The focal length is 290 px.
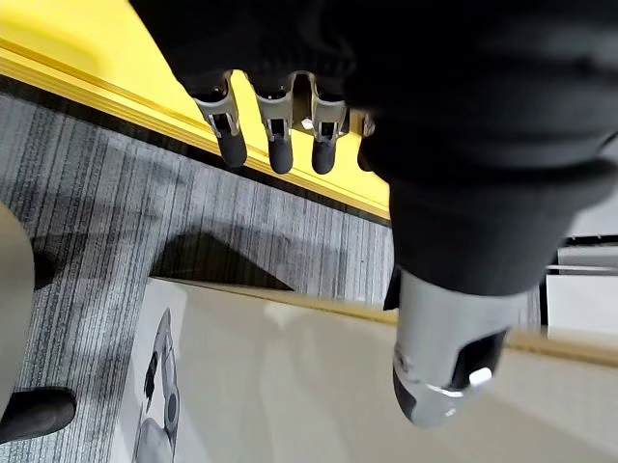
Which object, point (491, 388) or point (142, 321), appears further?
point (142, 321)

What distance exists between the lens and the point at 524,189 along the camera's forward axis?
0.149 feet

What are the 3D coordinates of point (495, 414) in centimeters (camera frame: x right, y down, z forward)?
(6.4, 6.4, 10.5)

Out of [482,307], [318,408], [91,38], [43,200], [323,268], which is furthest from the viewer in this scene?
[323,268]

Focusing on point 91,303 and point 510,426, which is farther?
point 91,303

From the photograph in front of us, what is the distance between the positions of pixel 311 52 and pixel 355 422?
0.16 metres

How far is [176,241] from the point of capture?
58.3 cm

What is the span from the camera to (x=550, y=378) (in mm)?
96

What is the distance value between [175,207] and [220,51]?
1.906 feet

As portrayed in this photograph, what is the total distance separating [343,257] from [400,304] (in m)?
0.81

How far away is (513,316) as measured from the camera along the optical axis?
0.06 m

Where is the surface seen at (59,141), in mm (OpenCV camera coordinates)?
(-431, -162, 480)

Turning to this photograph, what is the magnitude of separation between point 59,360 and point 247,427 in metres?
0.44

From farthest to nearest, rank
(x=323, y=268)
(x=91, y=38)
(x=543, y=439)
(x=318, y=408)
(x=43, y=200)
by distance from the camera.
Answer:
(x=323, y=268)
(x=43, y=200)
(x=91, y=38)
(x=318, y=408)
(x=543, y=439)

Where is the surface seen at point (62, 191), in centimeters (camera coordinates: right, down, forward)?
(-42.5, -7.8, 47.9)

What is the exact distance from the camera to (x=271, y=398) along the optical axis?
0.20m

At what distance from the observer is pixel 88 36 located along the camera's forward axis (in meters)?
0.34

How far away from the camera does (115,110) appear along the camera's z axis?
14.81 inches

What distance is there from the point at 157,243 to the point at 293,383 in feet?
1.58

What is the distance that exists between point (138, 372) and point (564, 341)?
55.1 cm

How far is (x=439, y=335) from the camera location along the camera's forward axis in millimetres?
68

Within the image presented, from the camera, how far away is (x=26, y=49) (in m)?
0.30

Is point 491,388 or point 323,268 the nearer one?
point 491,388
